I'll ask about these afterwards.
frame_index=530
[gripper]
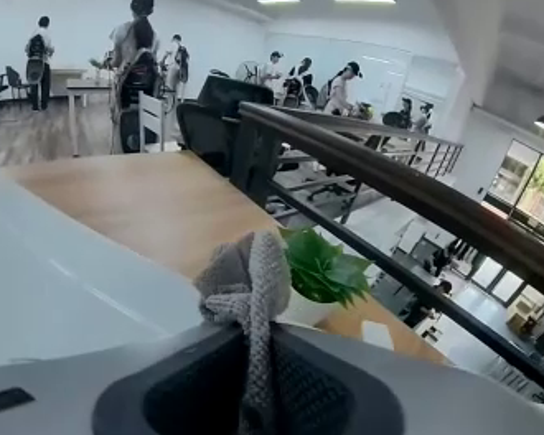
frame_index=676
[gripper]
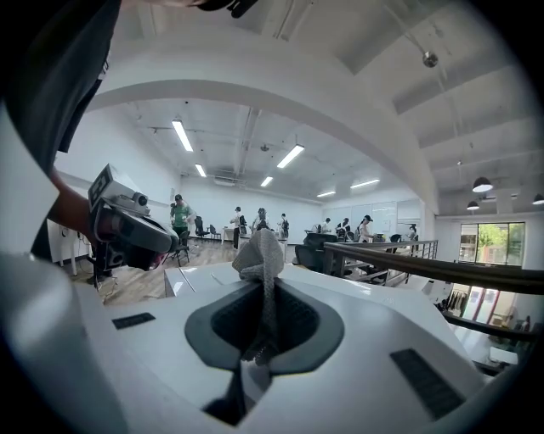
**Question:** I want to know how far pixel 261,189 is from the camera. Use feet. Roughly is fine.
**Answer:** ~20 ft

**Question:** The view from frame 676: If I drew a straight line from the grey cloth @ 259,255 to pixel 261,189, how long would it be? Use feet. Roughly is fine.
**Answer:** ~20 ft

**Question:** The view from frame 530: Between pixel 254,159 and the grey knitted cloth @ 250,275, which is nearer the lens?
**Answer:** the grey knitted cloth @ 250,275

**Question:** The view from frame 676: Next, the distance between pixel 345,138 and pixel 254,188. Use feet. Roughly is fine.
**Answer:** ~16 ft

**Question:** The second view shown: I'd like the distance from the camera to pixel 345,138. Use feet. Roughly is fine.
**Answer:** ~4 ft

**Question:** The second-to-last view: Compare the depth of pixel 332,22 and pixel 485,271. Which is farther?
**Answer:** pixel 485,271

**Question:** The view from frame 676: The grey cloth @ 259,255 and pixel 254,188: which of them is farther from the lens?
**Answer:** pixel 254,188

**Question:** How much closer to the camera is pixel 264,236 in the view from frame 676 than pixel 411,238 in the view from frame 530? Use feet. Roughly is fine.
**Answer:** 21 ft

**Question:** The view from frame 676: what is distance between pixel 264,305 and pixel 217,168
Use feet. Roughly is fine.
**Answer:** ~20 ft

